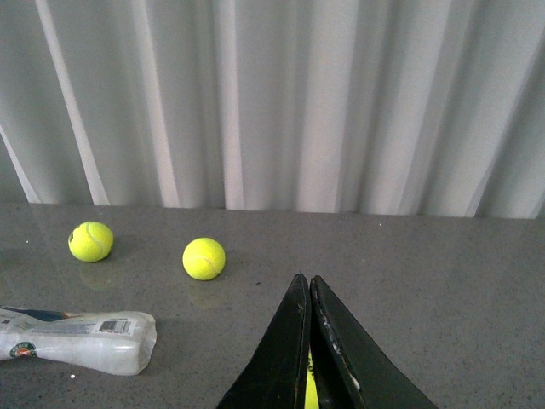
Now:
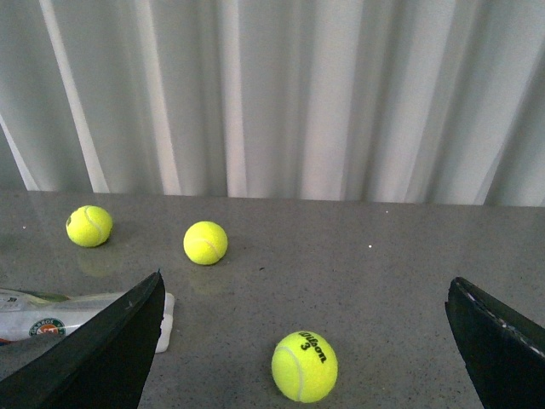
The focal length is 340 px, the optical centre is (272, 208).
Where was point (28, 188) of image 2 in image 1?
[30, 201]
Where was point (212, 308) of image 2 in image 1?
[210, 323]
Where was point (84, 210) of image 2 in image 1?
[86, 226]
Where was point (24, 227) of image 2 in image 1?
[27, 241]
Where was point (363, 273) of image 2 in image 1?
[356, 287]
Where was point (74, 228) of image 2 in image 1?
[76, 244]
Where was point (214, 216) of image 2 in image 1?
[212, 229]
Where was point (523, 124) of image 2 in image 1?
[512, 140]
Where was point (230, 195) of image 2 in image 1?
[228, 207]
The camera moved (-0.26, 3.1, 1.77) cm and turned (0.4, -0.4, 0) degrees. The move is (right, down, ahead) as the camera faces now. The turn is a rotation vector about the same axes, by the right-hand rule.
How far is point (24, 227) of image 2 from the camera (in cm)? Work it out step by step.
In image 1: (27, 241)
Lens distortion: small
Without the rotation = (27, 241) rotated by (-0.4, 0.4, 0) degrees = (30, 243)
Parallax in y = 243 − 227 = 16 px
Pixels from centre = 243 − 208 = 35 px
Depth = (focal length × move down − pixels from centre × move ahead) / parallax = (340 × 3.1 − 35 × 1.77) / 16 = (1054 − 61.95) / 16 = 992.05 / 16 = 62.0 cm
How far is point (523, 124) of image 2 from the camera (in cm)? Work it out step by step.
In image 1: (512, 140)
Lens distortion: small
Without the rotation = (512, 140) rotated by (-0.4, 0.4, 0) degrees = (515, 142)
Parallax in y = 142 − 124 = 18 px
Pixels from centre = 142 − 208 = -66 px
Depth = (focal length × move down − pixels from centre × move ahead) / parallax = (340 × 3.1 − (-66) × 1.77) / 18 = (1054 − (-116.82)) / 18 = 1170.82 / 18 = 65.0 cm
